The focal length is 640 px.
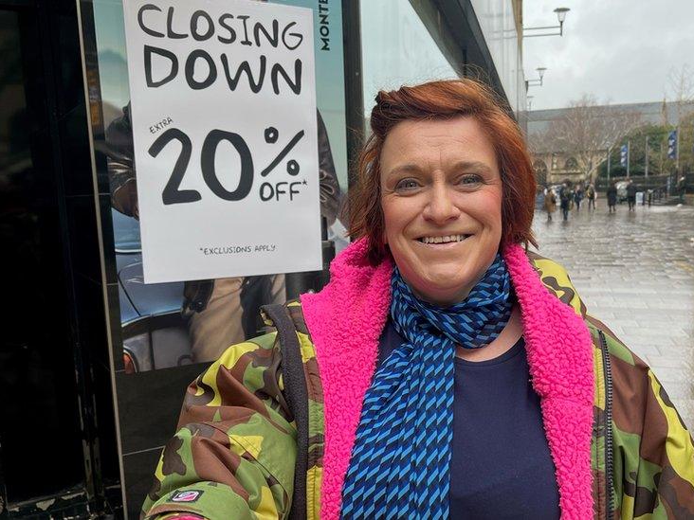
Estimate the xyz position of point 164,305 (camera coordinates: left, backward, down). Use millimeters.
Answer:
(811, -2899, 203)

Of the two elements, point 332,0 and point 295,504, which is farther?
point 332,0

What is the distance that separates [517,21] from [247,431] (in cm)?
2236

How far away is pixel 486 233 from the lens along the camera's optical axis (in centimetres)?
154

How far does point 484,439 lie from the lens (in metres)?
1.40

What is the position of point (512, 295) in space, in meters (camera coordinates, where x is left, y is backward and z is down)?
(-0.42, -1.59, 0.09)

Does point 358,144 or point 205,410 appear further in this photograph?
point 358,144

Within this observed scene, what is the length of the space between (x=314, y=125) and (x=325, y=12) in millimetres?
552

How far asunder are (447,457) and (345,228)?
6.86 feet

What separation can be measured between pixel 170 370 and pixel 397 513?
190 centimetres

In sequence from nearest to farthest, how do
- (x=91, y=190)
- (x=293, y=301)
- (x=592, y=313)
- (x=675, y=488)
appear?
(x=675, y=488) → (x=293, y=301) → (x=91, y=190) → (x=592, y=313)

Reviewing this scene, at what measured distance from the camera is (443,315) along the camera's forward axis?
1507mm

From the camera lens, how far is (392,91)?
5.18ft

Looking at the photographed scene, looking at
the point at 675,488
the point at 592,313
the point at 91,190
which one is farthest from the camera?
the point at 592,313

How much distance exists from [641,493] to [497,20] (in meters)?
11.9

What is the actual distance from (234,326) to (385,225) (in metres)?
1.66

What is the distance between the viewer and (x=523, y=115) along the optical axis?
77.8 feet

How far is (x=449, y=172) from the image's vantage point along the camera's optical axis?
1.51 meters

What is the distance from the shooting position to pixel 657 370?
554 centimetres

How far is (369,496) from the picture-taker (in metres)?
1.35

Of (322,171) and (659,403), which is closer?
(659,403)

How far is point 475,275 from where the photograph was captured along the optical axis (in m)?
1.55

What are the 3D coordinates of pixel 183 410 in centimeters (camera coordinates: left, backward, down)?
(37, -147, 34)
